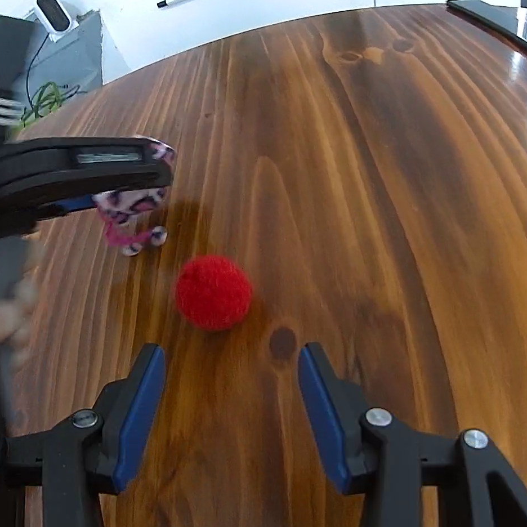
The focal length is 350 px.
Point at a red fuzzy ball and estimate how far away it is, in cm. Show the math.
Position in the image: (213, 294)
Edges: (175, 293), (251, 293)
Size in the image = 251 − 175 = 76 px
True size ≈ 4.0 cm
Distance from the camera = focal length × true size ÷ size in the image = 350 × 4.0 ÷ 76 = 18.4 cm
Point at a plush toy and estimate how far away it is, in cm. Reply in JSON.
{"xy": [116, 208], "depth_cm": 22.2}
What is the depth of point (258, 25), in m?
1.08
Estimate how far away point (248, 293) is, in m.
0.18
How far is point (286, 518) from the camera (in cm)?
13.0
